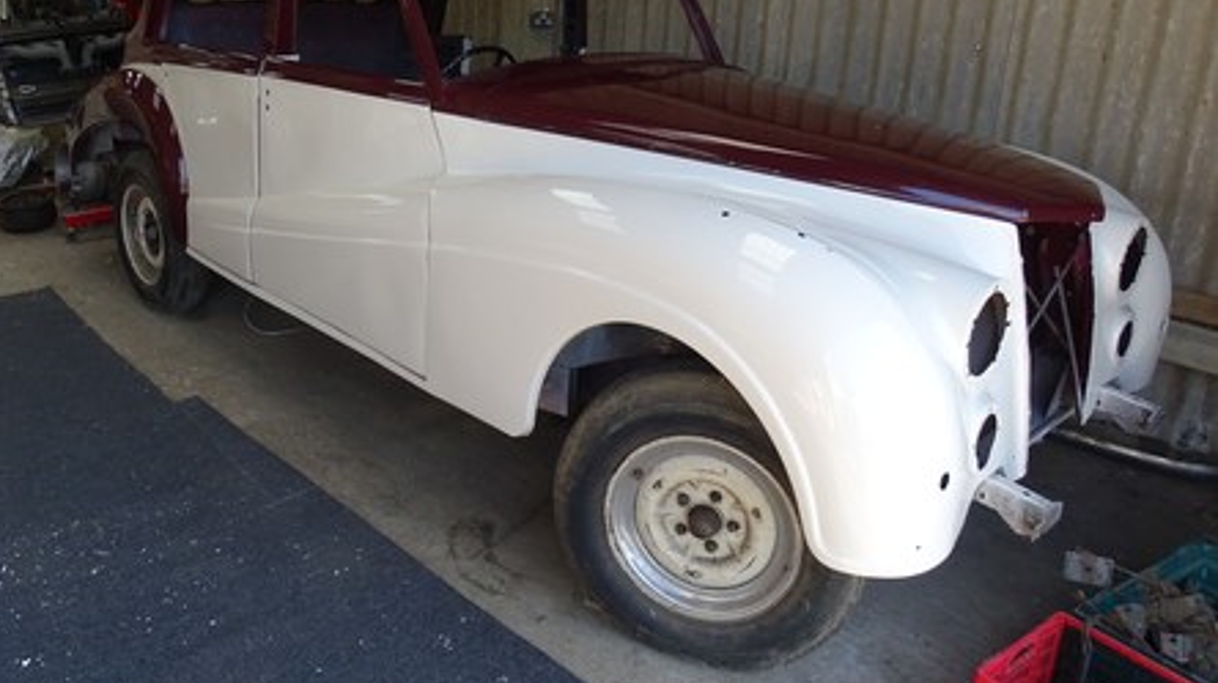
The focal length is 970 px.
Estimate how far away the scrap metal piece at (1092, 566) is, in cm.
263.6
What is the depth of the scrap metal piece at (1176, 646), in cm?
206.4
